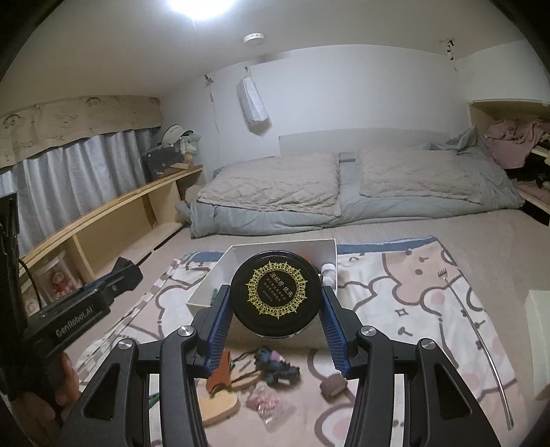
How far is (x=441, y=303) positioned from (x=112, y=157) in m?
1.55

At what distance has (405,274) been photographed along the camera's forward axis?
500 mm

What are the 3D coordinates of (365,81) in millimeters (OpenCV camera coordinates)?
(523, -911, 921)

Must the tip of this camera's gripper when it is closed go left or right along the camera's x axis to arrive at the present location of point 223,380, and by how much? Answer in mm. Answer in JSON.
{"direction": "left", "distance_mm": 91}

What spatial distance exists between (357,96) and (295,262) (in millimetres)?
1291

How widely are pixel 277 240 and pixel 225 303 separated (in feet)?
2.54

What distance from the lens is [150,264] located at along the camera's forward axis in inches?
31.07

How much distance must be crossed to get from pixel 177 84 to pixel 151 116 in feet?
0.95

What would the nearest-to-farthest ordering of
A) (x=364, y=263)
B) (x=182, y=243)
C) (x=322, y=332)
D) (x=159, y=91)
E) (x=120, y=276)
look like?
(x=120, y=276)
(x=322, y=332)
(x=364, y=263)
(x=182, y=243)
(x=159, y=91)

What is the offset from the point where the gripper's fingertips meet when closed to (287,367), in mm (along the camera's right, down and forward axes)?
(17, 185, 180)

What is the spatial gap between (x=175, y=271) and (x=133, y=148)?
94.7cm

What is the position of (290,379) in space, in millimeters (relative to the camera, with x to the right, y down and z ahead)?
(24, 251, 313)

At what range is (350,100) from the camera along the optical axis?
1000 millimetres

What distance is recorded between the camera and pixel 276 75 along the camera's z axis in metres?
1.00

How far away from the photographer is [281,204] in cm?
93.9

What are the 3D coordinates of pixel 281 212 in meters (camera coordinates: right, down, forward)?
(0.020, -0.105, 0.927)

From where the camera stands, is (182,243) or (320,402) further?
(182,243)

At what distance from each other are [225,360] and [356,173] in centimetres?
102.7

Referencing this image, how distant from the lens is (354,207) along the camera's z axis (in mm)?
869

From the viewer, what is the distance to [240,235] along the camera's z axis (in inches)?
38.02

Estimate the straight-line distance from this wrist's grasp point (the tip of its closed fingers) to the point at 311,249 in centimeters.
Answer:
44.2

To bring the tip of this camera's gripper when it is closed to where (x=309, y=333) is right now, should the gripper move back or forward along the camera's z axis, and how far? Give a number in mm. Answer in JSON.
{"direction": "forward", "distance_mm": 222}

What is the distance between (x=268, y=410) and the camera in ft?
0.82

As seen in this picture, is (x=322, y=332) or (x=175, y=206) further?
(x=175, y=206)

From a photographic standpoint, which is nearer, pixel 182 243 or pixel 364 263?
pixel 364 263

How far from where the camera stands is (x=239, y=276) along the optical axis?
10.7 centimetres

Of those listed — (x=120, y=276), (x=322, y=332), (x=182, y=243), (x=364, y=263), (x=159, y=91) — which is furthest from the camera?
(x=159, y=91)
